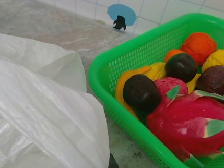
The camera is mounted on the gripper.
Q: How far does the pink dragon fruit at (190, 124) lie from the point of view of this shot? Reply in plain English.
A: Relative to the camera, the pink dragon fruit at (190, 124) sits at a depth of 26.7 cm.
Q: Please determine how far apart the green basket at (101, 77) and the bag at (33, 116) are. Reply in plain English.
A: Measured point to point, the green basket at (101, 77) and the bag at (33, 116) are 26.6 cm apart.
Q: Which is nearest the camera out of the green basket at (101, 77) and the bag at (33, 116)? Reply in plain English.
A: Measured from the camera, the closer of the green basket at (101, 77) and the bag at (33, 116) is the bag.
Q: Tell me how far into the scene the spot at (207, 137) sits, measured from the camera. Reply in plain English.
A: From the lens, the spot at (207, 137) is about 25.9 cm away.
